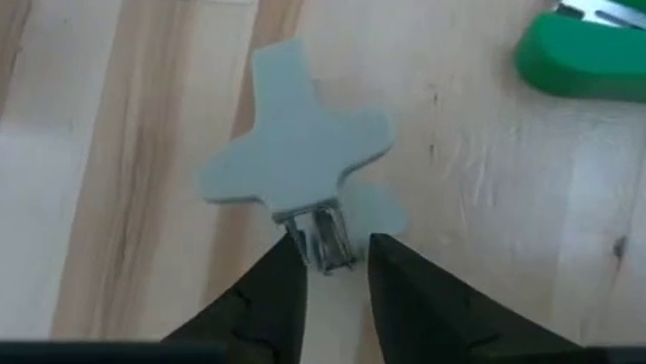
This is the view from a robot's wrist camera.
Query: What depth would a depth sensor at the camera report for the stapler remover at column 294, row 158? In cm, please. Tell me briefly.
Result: The depth is 8.4 cm.
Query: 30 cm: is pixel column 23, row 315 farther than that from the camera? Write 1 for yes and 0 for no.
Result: 0
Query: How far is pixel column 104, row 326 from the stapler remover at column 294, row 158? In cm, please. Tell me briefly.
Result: Straight line: 8.3 cm.
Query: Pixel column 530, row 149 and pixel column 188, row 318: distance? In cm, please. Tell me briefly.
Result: Straight line: 9.8 cm.
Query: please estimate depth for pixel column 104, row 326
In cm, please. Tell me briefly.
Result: Approximately 12.6 cm.
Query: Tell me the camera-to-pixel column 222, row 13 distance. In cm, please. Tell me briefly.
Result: It's about 12.8 cm away.
